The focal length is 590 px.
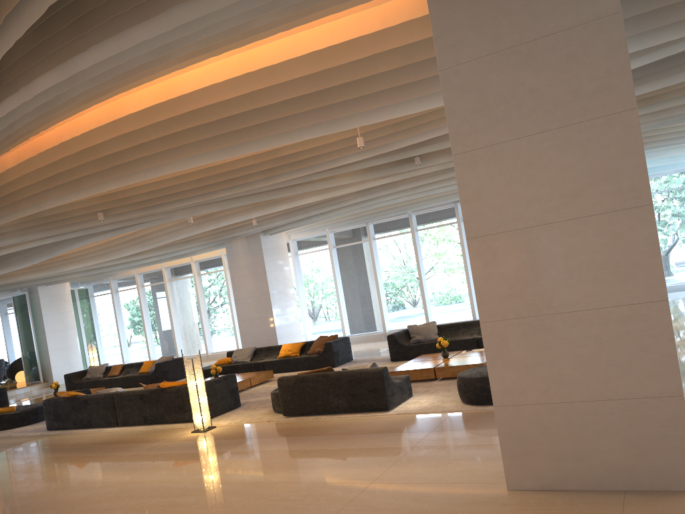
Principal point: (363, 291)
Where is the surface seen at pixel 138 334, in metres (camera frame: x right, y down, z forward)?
(-8.47, 1.65, 22.34)

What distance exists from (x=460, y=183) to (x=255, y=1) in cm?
186

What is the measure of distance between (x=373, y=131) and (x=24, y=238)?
270 inches

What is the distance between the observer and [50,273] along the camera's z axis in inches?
677

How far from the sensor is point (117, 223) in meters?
11.1

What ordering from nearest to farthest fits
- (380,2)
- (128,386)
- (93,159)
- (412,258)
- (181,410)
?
(380,2) < (93,159) < (181,410) < (128,386) < (412,258)

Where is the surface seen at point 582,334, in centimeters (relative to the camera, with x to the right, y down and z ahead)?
(150, 30, 406)

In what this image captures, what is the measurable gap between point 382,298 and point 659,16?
12636 mm

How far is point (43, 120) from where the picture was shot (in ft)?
18.9

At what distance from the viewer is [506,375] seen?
14.2 ft

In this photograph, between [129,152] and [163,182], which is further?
[163,182]

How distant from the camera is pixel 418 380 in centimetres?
955

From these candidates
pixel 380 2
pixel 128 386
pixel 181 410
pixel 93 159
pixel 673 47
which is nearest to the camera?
pixel 380 2

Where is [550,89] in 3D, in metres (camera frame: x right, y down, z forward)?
(1.27, -1.37, 4.03)

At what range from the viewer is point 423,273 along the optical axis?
1706 cm

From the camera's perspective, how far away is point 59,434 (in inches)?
402

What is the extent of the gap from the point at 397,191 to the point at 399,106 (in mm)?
6432

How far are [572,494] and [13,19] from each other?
4762 millimetres

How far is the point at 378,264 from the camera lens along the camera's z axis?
17.7 m

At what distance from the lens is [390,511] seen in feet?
14.2

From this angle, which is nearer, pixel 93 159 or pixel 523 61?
pixel 523 61

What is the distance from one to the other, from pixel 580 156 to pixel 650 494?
2.28 metres

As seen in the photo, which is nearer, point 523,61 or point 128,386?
point 523,61
